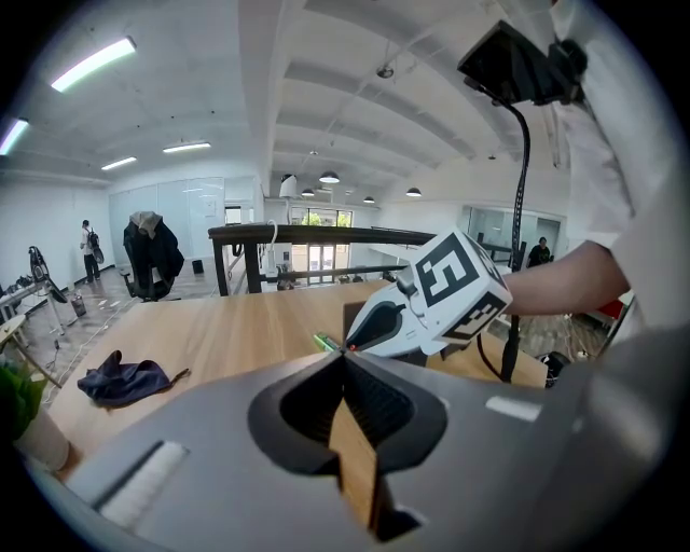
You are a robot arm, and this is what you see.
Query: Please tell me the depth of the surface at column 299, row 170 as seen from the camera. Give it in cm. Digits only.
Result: 483.3
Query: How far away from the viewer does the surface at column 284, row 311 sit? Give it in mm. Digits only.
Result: 490
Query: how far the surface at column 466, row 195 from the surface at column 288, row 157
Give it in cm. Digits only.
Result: 523.4
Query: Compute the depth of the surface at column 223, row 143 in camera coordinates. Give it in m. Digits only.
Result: 2.691
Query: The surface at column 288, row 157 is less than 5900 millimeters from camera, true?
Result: yes
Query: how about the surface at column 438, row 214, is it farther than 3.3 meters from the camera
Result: yes
